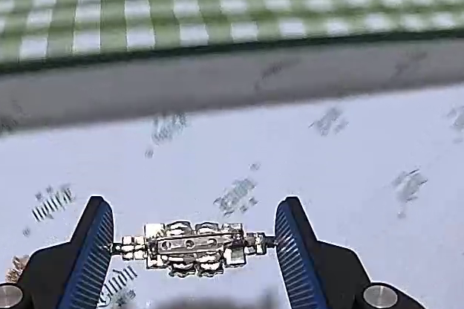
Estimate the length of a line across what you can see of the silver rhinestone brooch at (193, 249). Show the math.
Real size ≈ 1.6 cm
Edges: (193, 223), (193, 275)
Apparent size = 275 - 223 = 52 px
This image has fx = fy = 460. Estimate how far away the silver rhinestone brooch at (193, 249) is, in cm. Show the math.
Depth = focal length * real size / apparent size = 460 * 1.6 / 52 = 14.2 cm
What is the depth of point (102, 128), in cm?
19.3
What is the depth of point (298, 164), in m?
0.19
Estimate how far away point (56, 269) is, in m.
0.09
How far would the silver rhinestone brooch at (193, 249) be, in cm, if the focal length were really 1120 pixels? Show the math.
Depth = focal length * real size / apparent size = 1120 * 1.6 / 52 = 34.5 cm
